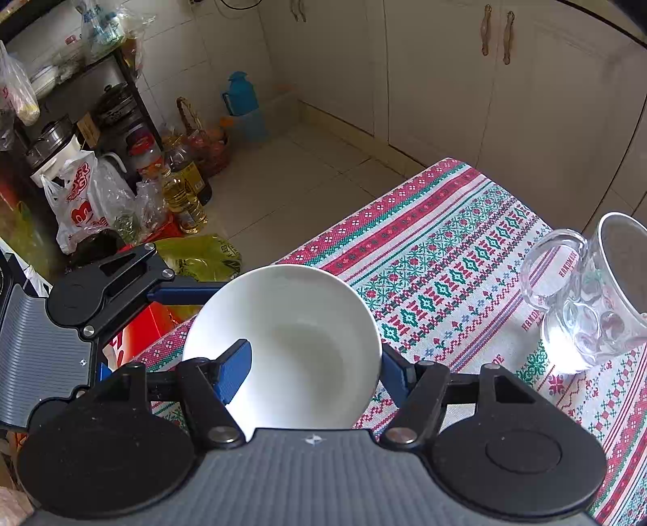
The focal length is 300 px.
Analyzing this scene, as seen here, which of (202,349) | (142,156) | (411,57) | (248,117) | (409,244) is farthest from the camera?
(248,117)

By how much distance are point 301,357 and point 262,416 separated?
0.128 ft

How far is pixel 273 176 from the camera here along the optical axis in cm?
122.0

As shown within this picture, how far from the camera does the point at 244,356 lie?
12.5 cm

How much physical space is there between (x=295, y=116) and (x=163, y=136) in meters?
0.66

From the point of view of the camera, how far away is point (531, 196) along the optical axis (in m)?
0.65

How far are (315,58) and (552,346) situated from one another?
4.360ft

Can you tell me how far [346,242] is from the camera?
0.827 ft

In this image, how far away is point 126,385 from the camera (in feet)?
0.24

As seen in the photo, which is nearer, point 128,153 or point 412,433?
point 412,433

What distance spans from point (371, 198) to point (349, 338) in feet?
3.22

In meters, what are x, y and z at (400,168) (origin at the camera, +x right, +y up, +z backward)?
(0.338, 0.426, -1.077)

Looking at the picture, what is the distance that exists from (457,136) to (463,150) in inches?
1.80

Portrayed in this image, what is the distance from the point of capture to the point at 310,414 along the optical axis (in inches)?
5.62

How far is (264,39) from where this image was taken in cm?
118.7

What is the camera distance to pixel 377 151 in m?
1.13

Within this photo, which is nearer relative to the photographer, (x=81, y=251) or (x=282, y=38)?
(x=81, y=251)

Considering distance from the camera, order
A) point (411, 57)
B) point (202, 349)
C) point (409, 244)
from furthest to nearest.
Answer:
1. point (411, 57)
2. point (409, 244)
3. point (202, 349)

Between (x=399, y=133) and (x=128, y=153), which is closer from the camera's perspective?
(x=399, y=133)

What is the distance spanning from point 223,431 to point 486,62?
850 mm

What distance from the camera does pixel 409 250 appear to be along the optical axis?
238 mm

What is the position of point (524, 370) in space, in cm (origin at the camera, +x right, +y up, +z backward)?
(15.0, -6.5, -16.9)

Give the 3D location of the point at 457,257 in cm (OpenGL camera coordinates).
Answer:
(11.9, 1.7, -22.8)
